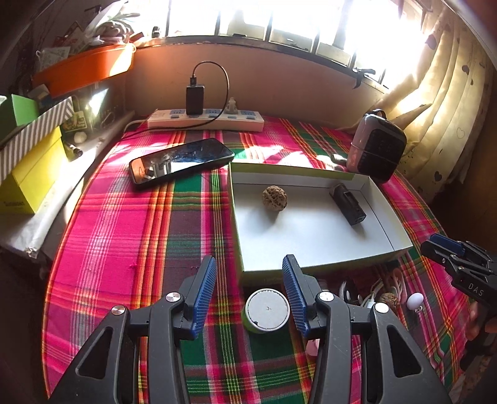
**Question:** Sweeping your eyes right to left across the picture, which one do you see second, the dark phone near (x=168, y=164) or the walnut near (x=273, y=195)?
**Answer:** The dark phone.

**Question:** In image terms, which way, right or left, should the gripper shift to go from the dark phone over to the walnut?
**Answer:** Right.

